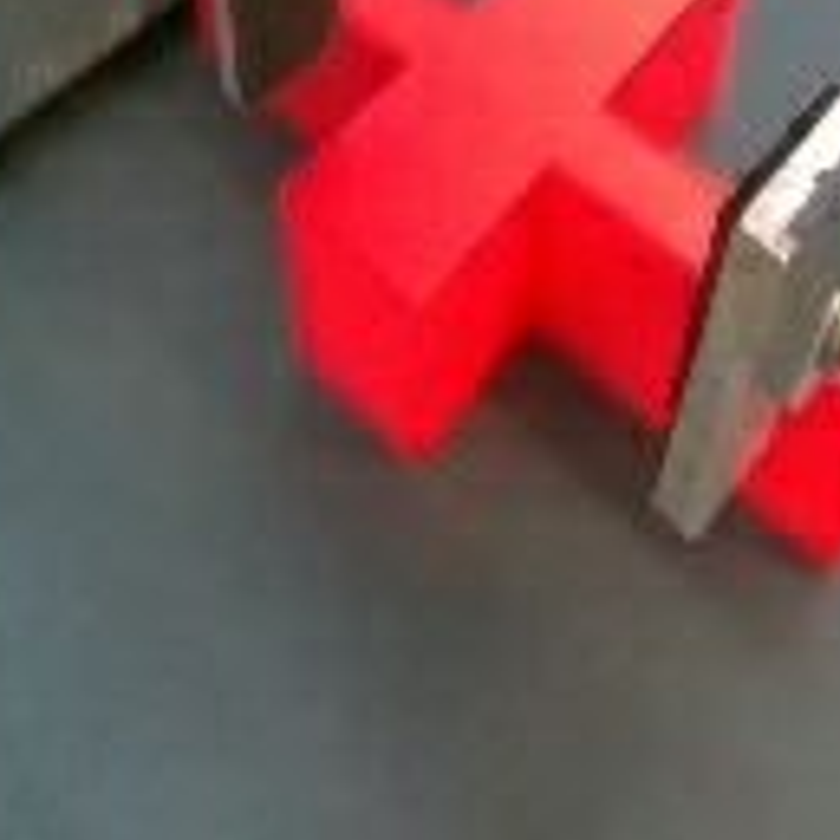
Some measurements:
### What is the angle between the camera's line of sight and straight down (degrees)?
About 37 degrees

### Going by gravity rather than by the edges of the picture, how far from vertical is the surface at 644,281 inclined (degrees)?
About 0 degrees

